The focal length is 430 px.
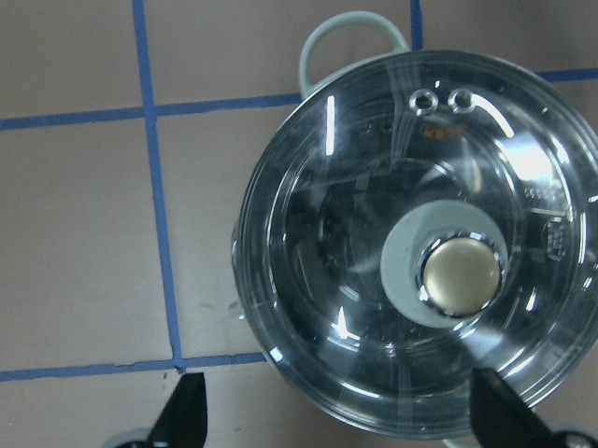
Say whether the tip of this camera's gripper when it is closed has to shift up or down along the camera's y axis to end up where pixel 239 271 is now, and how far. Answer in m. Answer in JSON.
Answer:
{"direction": "up", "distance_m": 0.028}

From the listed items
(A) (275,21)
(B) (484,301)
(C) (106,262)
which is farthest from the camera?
(C) (106,262)

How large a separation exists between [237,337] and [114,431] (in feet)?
0.515

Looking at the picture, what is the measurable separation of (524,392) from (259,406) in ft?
0.798

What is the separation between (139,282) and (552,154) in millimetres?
353

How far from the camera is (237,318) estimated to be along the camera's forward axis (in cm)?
40.9

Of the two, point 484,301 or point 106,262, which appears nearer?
point 484,301

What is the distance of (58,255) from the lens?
404mm

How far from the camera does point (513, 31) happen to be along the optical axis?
0.375m

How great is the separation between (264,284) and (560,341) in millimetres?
194

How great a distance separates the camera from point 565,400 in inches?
16.30

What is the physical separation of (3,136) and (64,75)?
81 mm

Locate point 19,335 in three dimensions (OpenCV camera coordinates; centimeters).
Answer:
(-27.3, 10.8, 41.3)

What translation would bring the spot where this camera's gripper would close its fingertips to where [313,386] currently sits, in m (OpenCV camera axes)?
(-0.005, 0.047, 0.117)

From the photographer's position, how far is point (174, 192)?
1.299 feet

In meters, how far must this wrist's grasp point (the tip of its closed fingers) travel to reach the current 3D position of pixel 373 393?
0.140

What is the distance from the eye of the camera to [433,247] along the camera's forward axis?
0.685ft

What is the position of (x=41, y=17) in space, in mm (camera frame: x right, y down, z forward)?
(-232, -183, 380)

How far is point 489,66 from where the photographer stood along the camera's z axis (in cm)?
25.7

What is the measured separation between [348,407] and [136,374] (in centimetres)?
23.7

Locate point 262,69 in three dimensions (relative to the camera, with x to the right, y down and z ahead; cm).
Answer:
(-3.6, -13.6, 38.2)

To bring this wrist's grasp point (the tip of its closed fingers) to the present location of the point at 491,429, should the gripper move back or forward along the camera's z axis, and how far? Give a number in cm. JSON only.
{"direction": "back", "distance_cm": 3.2}

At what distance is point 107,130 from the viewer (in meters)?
0.390

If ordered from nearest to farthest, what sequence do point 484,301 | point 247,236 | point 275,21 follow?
point 484,301 → point 247,236 → point 275,21

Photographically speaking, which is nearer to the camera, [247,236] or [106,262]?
[247,236]

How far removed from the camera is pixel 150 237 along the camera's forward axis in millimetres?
401
